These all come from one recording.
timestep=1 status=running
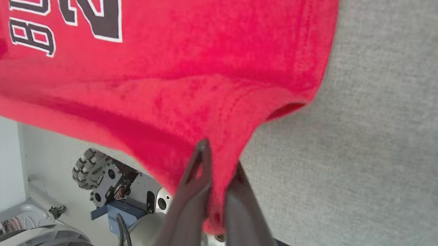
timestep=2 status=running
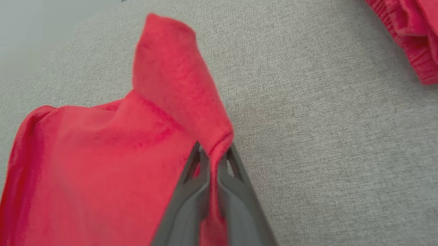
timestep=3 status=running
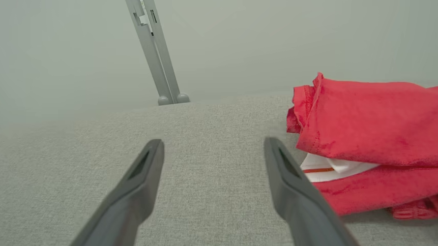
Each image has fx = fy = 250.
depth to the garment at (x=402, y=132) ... 0.212 m.
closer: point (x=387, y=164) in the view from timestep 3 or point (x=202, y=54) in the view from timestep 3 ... Point (x=387, y=164) in the view from timestep 3.
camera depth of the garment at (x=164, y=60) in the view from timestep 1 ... 0.168 m.
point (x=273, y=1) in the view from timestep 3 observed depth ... 0.658 m.
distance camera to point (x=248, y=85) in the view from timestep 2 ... 0.205 m.
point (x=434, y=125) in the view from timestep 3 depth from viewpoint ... 0.211 m.
